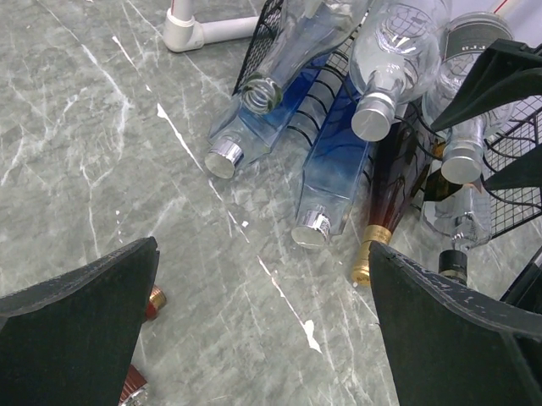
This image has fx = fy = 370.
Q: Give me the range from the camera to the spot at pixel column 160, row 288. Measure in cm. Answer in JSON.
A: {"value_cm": 33.5}
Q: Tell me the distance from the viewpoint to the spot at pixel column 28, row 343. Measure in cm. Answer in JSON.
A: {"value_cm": 7.4}
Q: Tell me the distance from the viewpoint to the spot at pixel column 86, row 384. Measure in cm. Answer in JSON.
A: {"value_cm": 9.6}
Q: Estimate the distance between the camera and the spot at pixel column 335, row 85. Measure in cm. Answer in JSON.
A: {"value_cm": 47.0}
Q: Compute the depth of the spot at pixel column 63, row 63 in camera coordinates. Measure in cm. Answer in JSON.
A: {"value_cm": 40.9}
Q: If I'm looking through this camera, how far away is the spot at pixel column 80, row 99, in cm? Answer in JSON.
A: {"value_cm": 39.6}
